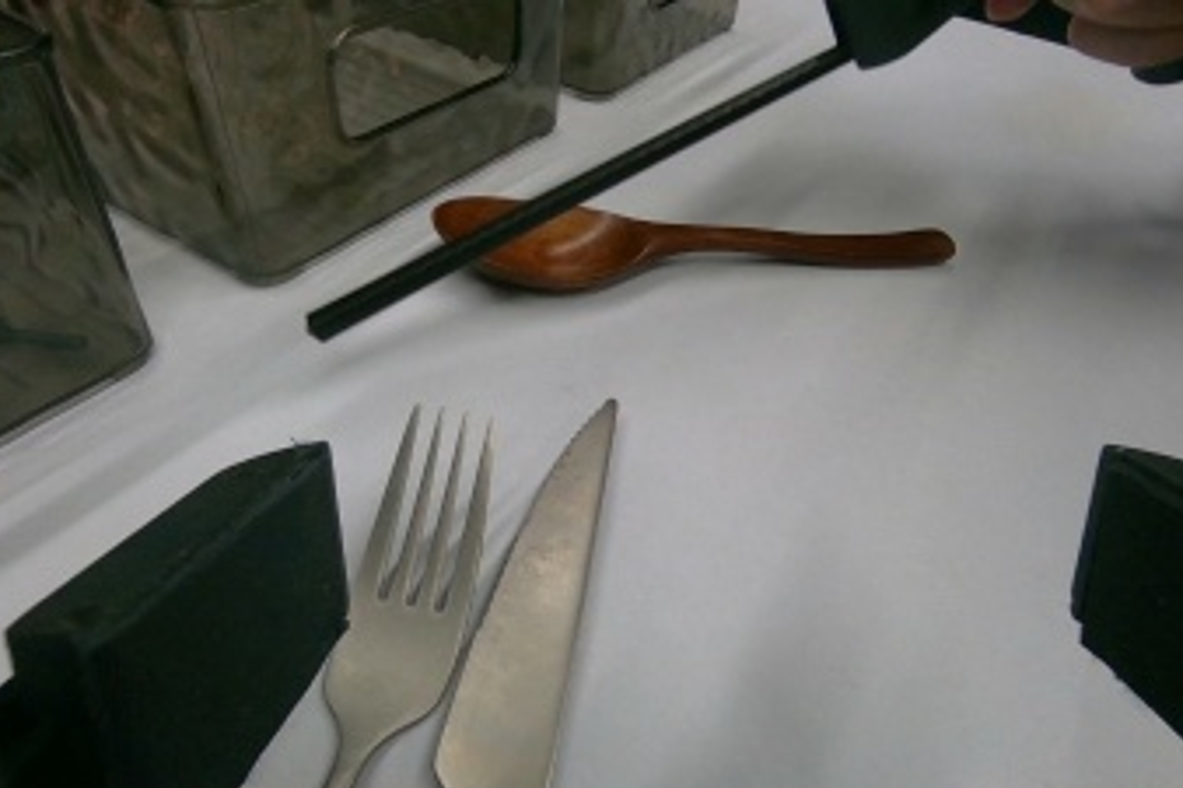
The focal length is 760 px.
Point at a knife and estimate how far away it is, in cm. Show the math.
Location: (498, 740)
Edges: (487, 609), (576, 627)
Span in the image = sqrt((576 - 487)**2 + (627 - 609)**2) = 91 px
True span ~ 1.8 cm
Depth = focal length * true span / span in the image = 760 * 1.8 / 91 = 15.0 cm
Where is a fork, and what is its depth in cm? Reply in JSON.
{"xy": [397, 653], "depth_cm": 14.7}
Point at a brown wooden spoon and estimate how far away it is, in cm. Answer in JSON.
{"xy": [593, 246], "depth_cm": 23.4}
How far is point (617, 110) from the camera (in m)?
0.329
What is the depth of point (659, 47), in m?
0.358
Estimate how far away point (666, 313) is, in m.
0.236
